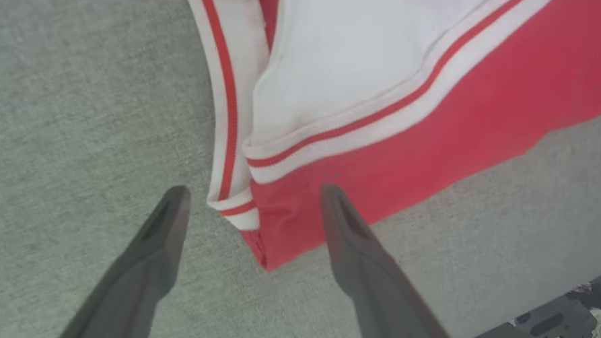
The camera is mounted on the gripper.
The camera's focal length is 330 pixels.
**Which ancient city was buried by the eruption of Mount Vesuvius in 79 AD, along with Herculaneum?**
Pompeii

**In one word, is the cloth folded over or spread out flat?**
Folded

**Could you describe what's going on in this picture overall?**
A red and white piece of fabric, trimmed with red and white stripes, lies folded over on a plain greyish surface. Two dark gripper fingers reach in from the bottom of the view, on either side of the fabric's lower corner. A dark object is partly visible in the bottom right corner.

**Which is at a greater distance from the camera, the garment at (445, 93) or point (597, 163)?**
point (597, 163)

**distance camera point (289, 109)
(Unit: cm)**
11.3

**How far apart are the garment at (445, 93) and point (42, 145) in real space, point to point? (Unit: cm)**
15.2

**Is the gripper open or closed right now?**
The gripper is open.

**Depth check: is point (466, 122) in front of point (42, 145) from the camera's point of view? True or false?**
False

